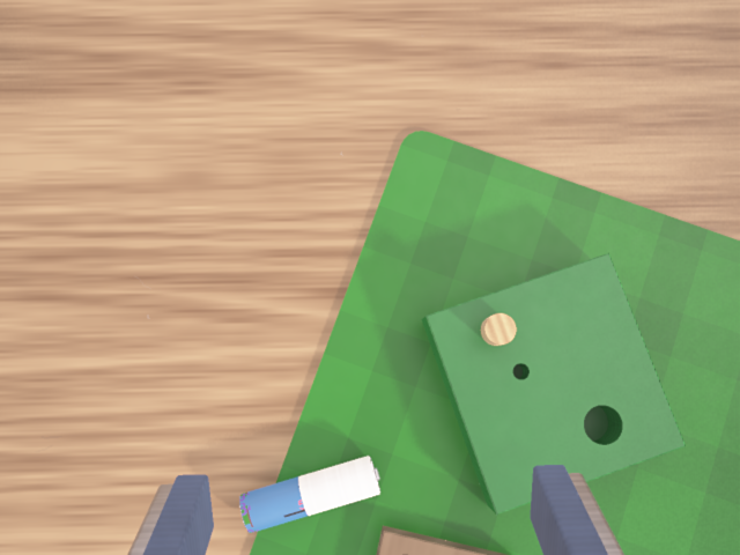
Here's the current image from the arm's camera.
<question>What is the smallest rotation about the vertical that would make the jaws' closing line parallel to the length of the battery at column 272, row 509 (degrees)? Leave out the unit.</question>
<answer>15</answer>
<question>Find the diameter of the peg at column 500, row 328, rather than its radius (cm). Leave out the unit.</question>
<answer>1.1</answer>
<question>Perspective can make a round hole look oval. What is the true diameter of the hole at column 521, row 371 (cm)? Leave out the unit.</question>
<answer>0.6</answer>
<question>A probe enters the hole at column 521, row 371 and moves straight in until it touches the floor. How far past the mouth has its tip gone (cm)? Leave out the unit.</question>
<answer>1.0</answer>
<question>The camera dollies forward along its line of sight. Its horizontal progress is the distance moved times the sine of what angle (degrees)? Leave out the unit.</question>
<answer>8</answer>
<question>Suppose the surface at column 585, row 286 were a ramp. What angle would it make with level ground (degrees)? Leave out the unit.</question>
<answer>0</answer>
